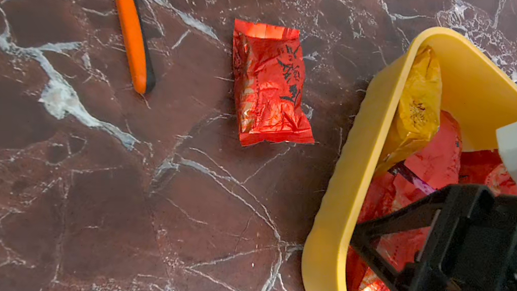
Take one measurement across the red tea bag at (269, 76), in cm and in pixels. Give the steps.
Physical size ≈ 9.3 cm
Endpoints: (264, 24), (276, 142)
Size in pixels = √((276 - 264)² + (142 - 24)²) = 119 px
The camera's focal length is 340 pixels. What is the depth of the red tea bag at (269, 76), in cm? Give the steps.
Distance from the camera = focal length × physical size / size in pixels = 340 × 9.3 / 119 = 26.6 cm
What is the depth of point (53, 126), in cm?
21.9
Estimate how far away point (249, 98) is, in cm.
24.0
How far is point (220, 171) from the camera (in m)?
0.253
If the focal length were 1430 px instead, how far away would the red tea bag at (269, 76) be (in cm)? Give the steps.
Distance from the camera = focal length × physical size / size in pixels = 1430 × 9.3 / 119 = 111.8 cm
